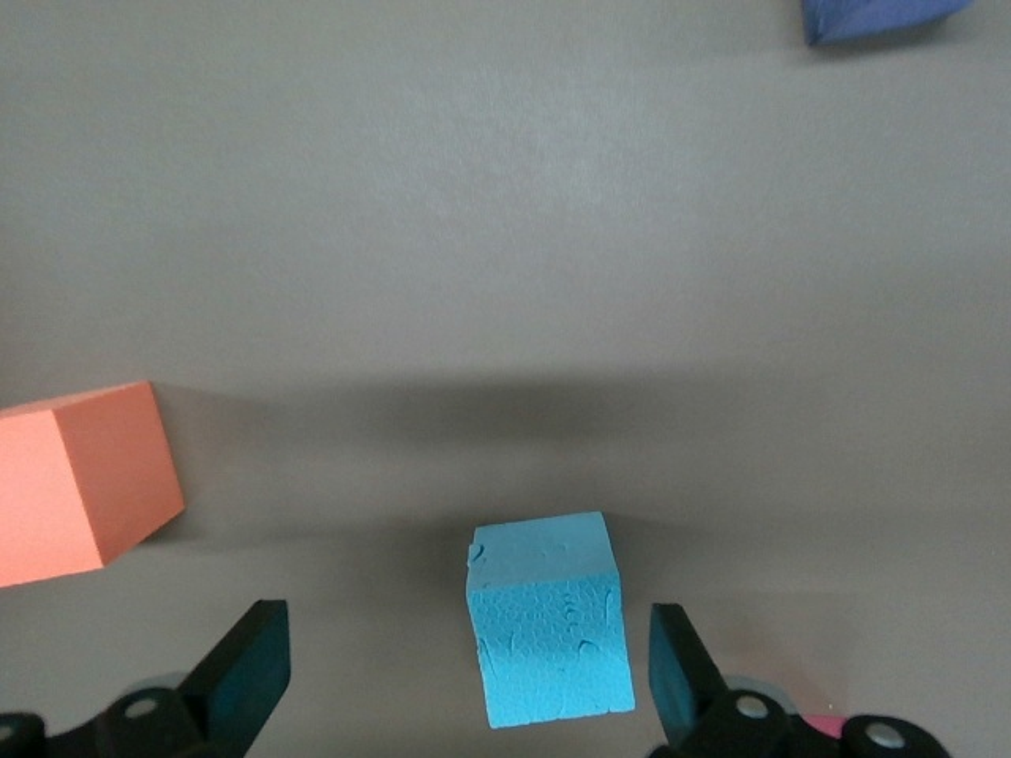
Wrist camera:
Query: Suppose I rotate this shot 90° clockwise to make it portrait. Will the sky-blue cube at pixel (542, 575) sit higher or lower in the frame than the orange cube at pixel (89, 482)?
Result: Lower.
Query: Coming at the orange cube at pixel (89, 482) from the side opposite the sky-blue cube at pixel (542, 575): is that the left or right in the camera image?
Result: Left.
